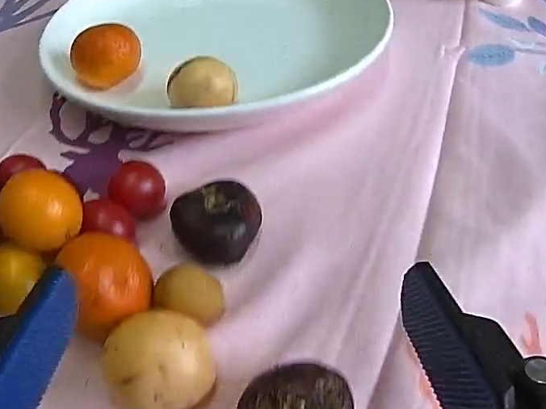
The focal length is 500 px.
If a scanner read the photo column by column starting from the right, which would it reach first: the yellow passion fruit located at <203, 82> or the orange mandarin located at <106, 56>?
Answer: the yellow passion fruit
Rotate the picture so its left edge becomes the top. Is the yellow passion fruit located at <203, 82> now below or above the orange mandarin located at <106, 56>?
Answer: below
